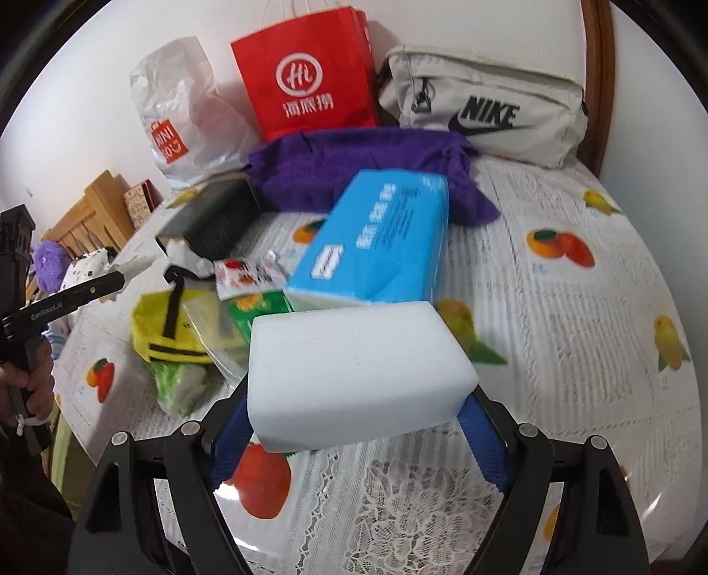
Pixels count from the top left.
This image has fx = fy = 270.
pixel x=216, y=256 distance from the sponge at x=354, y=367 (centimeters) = 25.8
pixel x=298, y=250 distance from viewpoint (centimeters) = 27.6
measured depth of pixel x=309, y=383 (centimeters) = 8.0
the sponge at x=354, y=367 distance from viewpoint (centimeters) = 8.7
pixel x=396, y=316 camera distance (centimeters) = 11.0
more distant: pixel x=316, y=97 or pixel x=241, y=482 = pixel x=316, y=97
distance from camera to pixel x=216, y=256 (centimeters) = 27.5
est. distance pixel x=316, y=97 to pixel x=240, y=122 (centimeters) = 16.7
